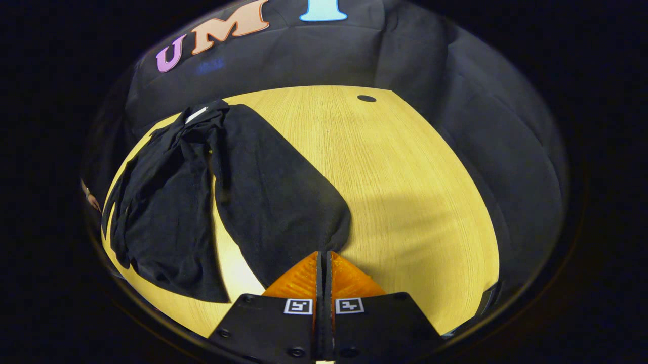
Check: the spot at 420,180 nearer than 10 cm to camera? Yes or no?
No.

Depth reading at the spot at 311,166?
21.4 cm.

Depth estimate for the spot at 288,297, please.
7.6 cm.

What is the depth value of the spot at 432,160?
22.9 cm.

